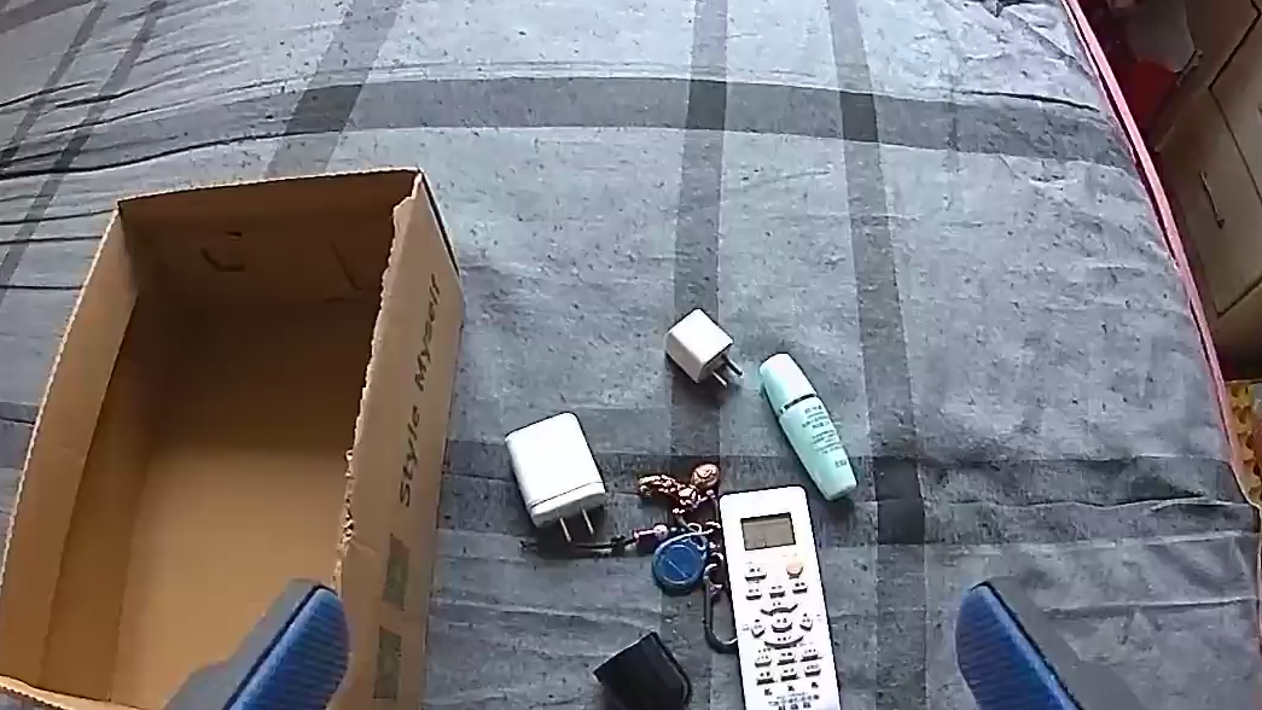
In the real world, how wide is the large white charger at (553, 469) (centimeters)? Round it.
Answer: Best guess: 4 centimeters.
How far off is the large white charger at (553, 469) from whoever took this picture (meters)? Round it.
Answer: I'd say 0.39 meters.
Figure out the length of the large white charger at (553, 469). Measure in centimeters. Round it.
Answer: Probably 7 centimeters.
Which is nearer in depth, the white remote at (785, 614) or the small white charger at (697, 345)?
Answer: The white remote is the nearer one.
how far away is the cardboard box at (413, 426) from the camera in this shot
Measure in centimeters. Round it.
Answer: I'd estimate 36 centimeters.
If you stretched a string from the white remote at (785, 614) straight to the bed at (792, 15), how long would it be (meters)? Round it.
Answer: About 0.49 meters.
